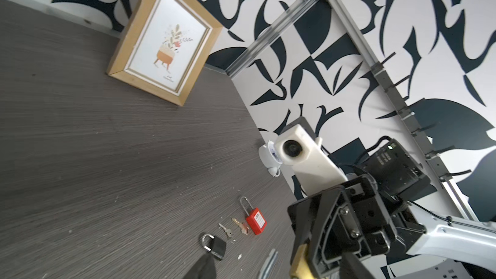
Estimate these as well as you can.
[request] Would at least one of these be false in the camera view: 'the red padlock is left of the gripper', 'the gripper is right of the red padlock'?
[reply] No
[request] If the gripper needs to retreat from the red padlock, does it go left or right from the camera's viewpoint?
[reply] Right
